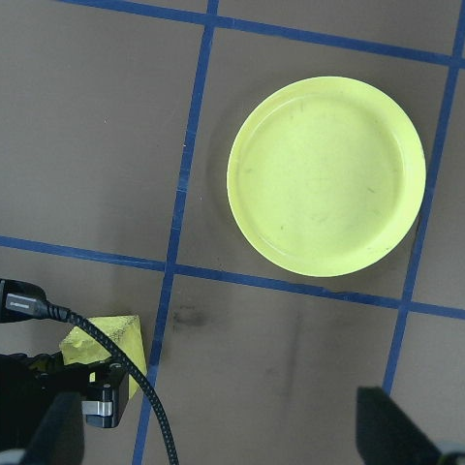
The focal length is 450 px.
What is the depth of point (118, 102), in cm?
42.1
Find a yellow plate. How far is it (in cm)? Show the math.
Pixel: (325, 174)
Opposite edges: (254, 248), (397, 105)
Size in pixels = √((397 - 254)² + (248 - 105)²) = 202 px
True size ≈ 18.5 cm
Depth = focal length · true size / size in pixels = 450 · 18.5 / 202 = 41.2 cm
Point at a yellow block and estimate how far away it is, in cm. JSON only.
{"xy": [124, 330], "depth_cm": 40.0}
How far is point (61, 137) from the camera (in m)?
0.425
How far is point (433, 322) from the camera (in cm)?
44.4
